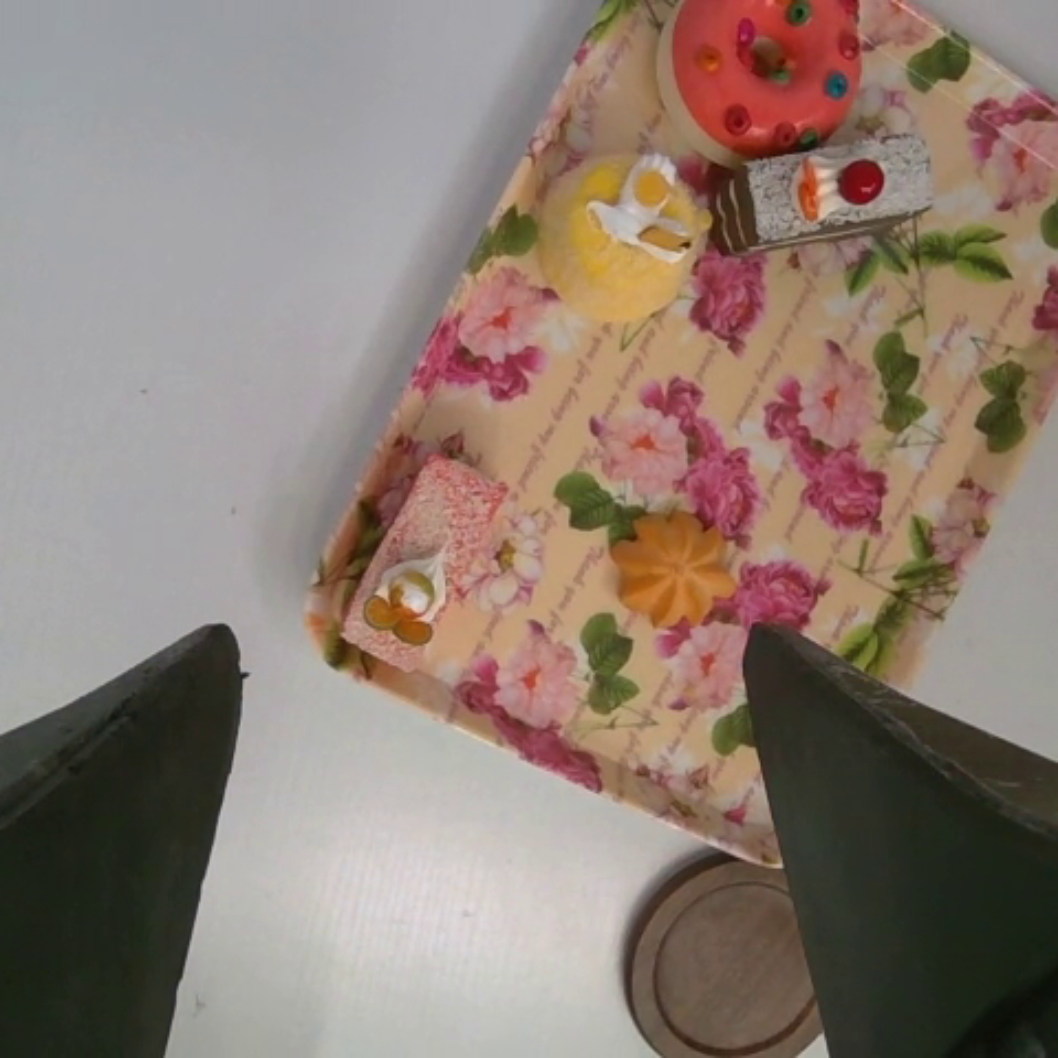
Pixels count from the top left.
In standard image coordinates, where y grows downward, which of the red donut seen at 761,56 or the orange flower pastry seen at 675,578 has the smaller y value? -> the red donut
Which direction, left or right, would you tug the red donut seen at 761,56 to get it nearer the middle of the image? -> left
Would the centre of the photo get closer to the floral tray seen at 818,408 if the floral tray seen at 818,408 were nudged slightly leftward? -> yes
